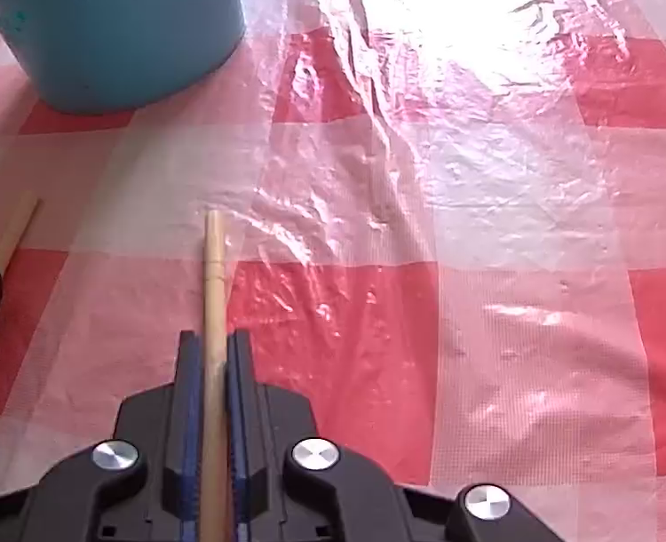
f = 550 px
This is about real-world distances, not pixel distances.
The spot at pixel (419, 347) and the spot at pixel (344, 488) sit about fifty-nine millimetres from each other.
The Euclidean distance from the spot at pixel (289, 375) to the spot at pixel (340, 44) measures one hundred thirty-five millimetres.
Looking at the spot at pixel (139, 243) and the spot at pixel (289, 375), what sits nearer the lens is the spot at pixel (289, 375).
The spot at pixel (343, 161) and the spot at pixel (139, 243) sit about sixty-seven millimetres from each other.
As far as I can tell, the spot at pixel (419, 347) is one hundred thirty millimetres from the camera.
